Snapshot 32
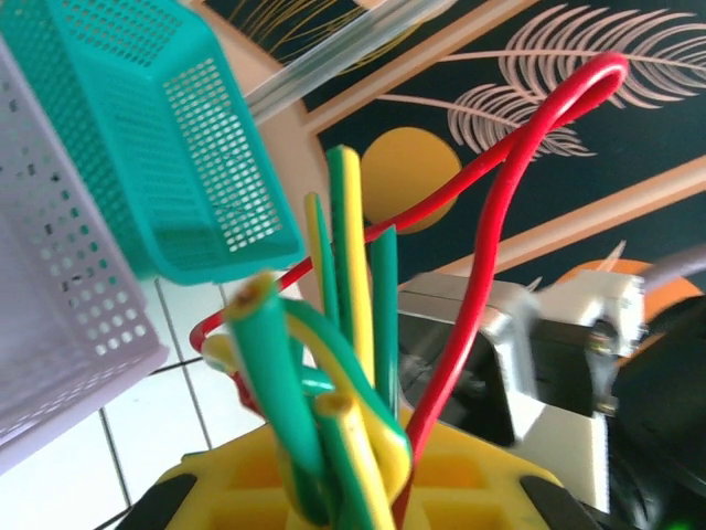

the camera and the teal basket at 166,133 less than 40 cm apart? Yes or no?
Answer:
No
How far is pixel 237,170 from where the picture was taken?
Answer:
57.7 cm
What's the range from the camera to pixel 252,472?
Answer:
6.9 cm
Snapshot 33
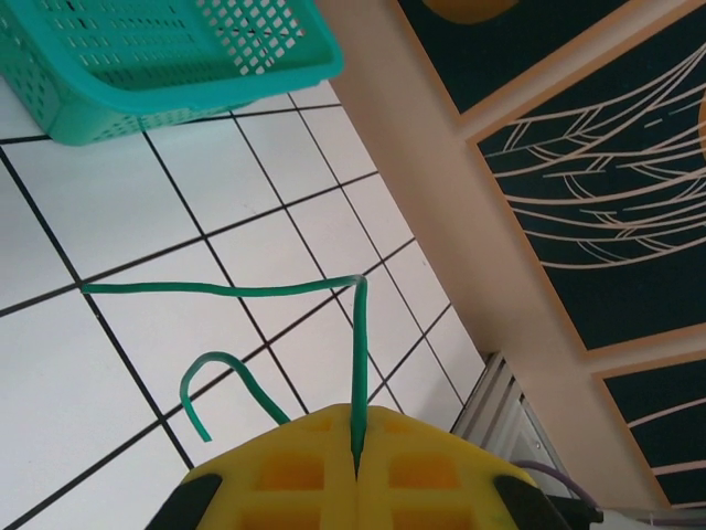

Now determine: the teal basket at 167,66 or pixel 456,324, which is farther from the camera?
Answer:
Pixel 456,324
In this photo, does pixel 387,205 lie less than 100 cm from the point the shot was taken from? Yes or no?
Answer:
Yes
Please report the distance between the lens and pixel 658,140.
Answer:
45.8 cm
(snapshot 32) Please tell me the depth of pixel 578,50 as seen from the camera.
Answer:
62.4 cm
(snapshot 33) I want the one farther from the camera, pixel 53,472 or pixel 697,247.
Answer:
Pixel 697,247
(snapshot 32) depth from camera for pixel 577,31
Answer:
62.4 cm
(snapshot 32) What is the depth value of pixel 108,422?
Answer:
36.0 cm
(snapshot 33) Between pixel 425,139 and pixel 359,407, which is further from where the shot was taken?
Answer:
Pixel 425,139
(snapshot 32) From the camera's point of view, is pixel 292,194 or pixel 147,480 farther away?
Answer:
Pixel 292,194
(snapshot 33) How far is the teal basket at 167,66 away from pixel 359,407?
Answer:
39.3 cm
